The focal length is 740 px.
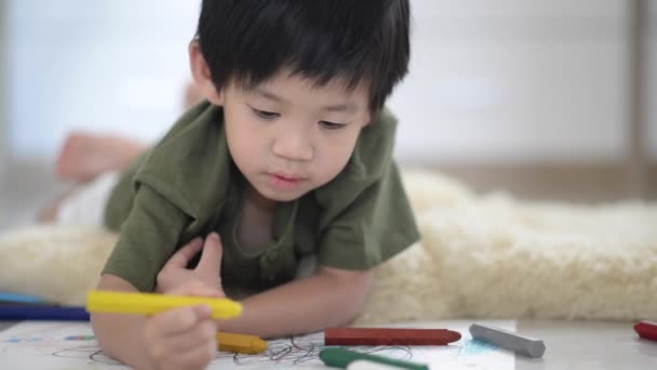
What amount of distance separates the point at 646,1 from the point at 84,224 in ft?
6.20

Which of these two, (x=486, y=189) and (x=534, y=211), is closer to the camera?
(x=534, y=211)

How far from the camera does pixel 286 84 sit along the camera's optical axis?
0.71 metres

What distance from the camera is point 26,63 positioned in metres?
2.53

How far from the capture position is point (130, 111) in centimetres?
256

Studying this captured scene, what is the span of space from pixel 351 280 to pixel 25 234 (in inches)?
20.2

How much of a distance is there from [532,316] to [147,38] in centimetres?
197

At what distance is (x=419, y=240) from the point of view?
97cm

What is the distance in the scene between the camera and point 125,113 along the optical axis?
255 cm

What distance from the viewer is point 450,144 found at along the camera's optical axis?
2471 millimetres

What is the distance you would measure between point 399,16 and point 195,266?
0.36 m

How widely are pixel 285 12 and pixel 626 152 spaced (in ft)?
6.39

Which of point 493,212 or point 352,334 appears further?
point 493,212

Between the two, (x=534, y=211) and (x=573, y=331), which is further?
(x=534, y=211)

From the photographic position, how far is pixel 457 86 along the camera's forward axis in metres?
2.46

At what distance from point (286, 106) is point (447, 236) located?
0.36m

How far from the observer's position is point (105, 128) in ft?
8.36

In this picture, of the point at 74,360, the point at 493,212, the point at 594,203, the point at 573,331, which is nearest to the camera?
the point at 74,360

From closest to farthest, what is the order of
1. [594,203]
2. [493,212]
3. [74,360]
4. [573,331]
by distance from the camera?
[74,360]
[573,331]
[493,212]
[594,203]

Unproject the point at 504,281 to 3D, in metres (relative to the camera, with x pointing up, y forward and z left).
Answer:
(-0.12, 0.90, -0.21)

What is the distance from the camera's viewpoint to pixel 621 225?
3.99 feet

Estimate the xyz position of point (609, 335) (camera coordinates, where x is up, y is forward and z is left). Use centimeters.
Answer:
(-16, 78, -30)

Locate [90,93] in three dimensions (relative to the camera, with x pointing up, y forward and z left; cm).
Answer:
(32, 255, 82)
